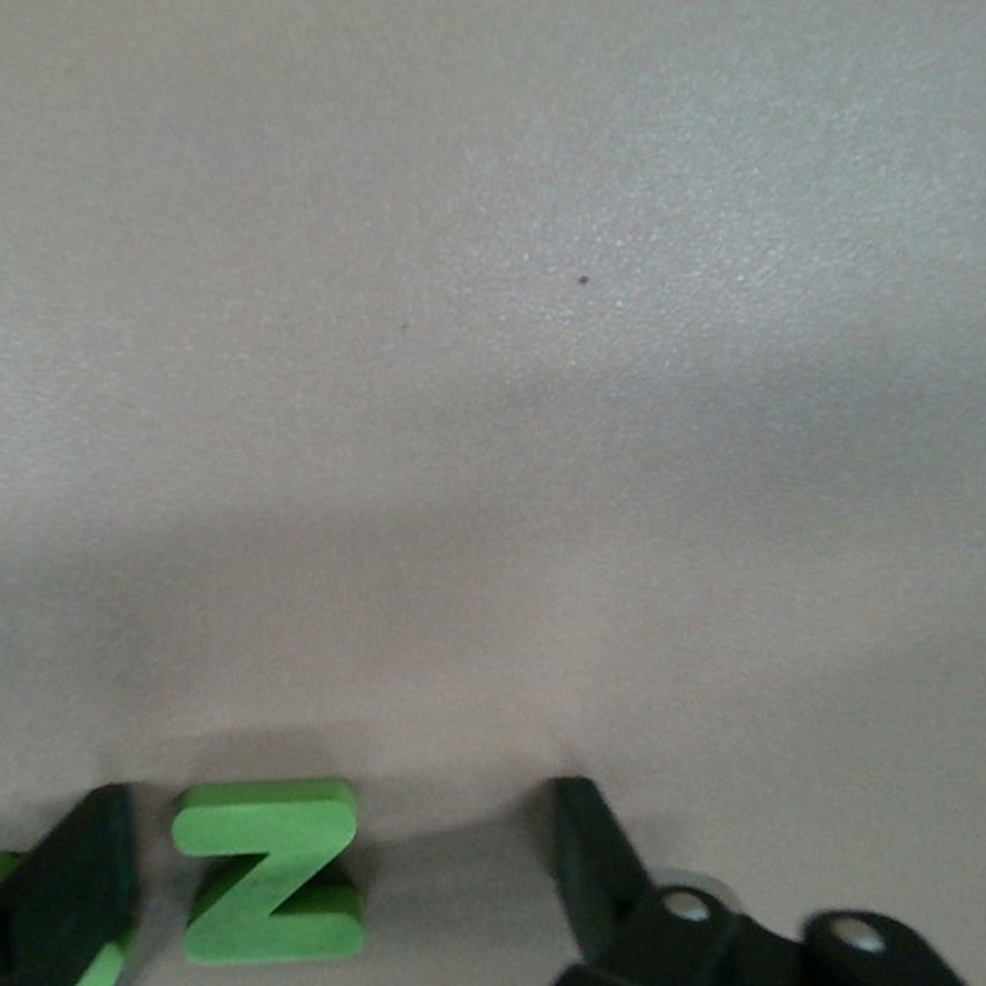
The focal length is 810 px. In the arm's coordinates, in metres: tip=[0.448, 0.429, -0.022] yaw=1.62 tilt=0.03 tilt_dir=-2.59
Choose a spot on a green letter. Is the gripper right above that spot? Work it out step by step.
Green letter: at (262, 911)
Spot straight below the gripper: (343, 800)
Error right in the image ≈ -0.012 m
Error up in the image ≈ -0.008 m
Image right, in the arm's axes = (cos(yaw), sin(yaw)) = (cos(1.62), sin(1.62)) = (-0.049, 0.999)
Image up, in the arm's axes = (-sin(yaw), cos(yaw)) = (-0.999, -0.049)
Move = error right × image right + error up × image up = -0.012 × (-0.049, 0.999) + (-0.008) × (-0.999, -0.049) = (0.009, -0.012) m
Target = tip + move = (0.448, 0.429) + (0.009, -0.012) = (0.457, 0.417) m
Length of the move = √(0.009² + (-0.012)²) = 0.015 m
Lined up (within 0.02 m)? 0.015 < 0.02, so yes
